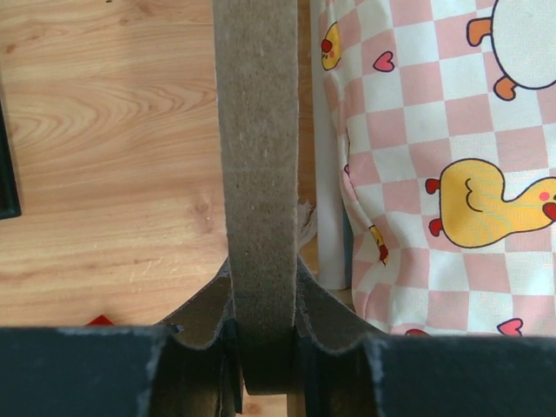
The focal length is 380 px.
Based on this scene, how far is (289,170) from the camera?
0.07m

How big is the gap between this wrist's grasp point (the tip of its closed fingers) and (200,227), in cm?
17.5

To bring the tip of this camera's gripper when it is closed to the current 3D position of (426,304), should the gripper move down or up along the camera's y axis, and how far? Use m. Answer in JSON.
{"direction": "down", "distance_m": 0.037}

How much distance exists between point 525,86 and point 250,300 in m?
0.20

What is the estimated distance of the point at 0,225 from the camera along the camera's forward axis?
0.31 m

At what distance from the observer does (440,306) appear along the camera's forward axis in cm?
21.6

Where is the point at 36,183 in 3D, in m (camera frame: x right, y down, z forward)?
(-0.202, -0.021, 0.308)

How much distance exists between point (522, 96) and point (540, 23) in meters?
0.04

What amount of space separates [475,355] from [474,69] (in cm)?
21.1

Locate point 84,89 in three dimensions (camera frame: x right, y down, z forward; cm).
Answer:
(-16.1, -9.9, 30.8)

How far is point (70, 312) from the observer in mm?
310

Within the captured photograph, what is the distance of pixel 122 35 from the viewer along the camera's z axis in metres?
0.31

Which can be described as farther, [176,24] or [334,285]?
[176,24]

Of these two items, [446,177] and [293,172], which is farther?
[446,177]

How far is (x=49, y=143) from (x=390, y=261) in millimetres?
285

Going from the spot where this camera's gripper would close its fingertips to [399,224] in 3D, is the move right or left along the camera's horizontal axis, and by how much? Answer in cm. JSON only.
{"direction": "right", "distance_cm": 7.6}

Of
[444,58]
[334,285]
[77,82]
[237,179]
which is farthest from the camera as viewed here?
[77,82]

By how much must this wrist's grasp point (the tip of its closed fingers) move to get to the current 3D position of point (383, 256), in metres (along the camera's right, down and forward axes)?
(0.070, 0.011, 0.087)

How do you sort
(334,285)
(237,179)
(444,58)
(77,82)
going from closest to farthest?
(237,179) < (444,58) < (334,285) < (77,82)

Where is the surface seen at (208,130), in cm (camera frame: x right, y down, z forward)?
(-5.8, -6.5, 31.2)

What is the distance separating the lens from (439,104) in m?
0.21

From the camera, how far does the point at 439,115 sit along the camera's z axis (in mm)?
212

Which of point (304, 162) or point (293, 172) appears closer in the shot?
point (293, 172)

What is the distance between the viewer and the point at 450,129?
212 mm

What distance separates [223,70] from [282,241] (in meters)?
0.03

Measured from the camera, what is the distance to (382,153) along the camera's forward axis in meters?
0.23

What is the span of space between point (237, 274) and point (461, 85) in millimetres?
187
